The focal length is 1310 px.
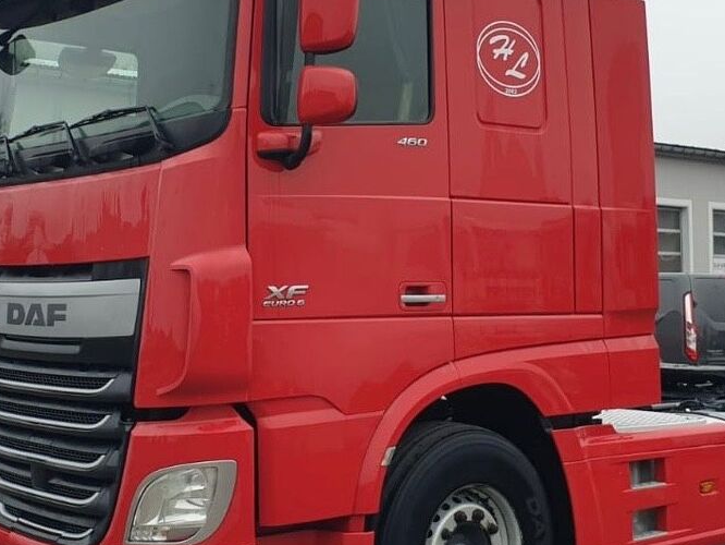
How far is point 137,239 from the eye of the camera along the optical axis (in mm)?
4741

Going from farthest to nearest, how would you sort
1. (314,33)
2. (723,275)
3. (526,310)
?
(723,275) > (526,310) > (314,33)

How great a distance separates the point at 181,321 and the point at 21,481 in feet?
4.08

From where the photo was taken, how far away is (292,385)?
4.80 meters

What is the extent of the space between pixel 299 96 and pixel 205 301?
811mm

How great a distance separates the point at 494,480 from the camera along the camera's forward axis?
17.4 ft

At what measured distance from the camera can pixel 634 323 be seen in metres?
5.94

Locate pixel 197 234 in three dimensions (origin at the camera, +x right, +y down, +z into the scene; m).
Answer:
(-0.58, -0.13, 4.65)

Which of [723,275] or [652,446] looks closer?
[652,446]

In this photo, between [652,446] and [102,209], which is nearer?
[102,209]

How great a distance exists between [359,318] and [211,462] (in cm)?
79

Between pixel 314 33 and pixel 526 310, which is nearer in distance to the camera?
pixel 314 33

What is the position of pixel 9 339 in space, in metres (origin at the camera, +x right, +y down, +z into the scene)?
(-1.42, 0.27, 5.37)

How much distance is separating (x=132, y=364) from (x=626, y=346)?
2316 millimetres

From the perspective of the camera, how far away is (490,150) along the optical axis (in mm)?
5411

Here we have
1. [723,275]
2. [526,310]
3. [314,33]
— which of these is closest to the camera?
[314,33]

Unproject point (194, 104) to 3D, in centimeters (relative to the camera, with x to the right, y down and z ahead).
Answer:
(-62, -62, 481)

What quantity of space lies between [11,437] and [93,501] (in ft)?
2.30

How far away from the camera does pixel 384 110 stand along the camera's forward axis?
5.12 meters

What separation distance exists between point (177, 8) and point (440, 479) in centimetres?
207

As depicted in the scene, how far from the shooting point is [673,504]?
19.3 ft

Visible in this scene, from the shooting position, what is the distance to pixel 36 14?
5.68m

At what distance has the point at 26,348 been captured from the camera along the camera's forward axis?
5253mm
